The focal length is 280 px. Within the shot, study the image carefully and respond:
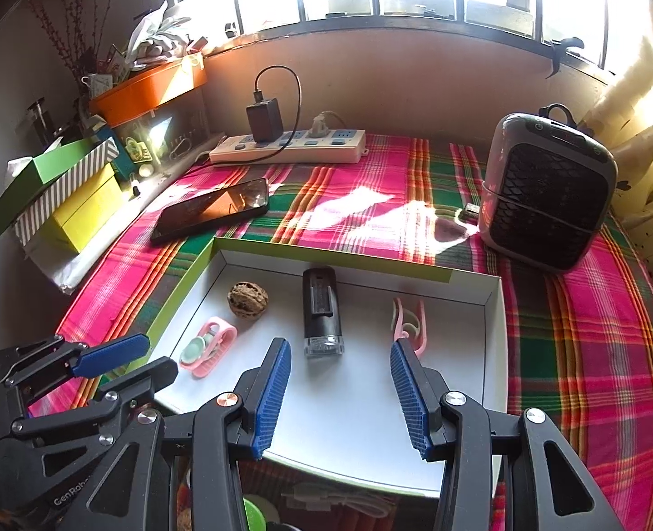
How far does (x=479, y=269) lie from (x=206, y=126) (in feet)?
2.013

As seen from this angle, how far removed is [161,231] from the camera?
1.001 feet

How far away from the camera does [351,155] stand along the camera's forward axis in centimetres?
36.2

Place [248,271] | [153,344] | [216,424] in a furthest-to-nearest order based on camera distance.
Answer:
[248,271], [153,344], [216,424]

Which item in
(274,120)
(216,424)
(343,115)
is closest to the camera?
(216,424)

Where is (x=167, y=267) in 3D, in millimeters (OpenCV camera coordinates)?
(-177, 1, 274)

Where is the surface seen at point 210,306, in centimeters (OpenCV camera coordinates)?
(-10.2, 3.5, 22.8)

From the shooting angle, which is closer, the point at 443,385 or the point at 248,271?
the point at 443,385

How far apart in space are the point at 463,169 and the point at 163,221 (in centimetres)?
41.2

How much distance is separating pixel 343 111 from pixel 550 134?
40.4cm

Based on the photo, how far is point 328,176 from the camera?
352 mm

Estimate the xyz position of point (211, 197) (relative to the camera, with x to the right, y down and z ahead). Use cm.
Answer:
(-15.0, -8.9, 33.8)

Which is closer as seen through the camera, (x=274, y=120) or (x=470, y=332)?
(x=470, y=332)

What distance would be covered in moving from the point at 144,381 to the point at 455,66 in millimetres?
538

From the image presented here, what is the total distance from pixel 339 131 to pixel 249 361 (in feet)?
1.181

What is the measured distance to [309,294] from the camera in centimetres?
19.9

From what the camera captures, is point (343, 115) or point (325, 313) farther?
point (343, 115)

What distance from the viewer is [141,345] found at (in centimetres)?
15.1

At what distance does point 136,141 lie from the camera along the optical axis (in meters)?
0.441

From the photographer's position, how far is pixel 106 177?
0.366 metres

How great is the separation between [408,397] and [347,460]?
0.091 metres

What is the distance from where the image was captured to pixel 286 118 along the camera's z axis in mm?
509

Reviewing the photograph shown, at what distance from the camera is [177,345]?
0.663 ft
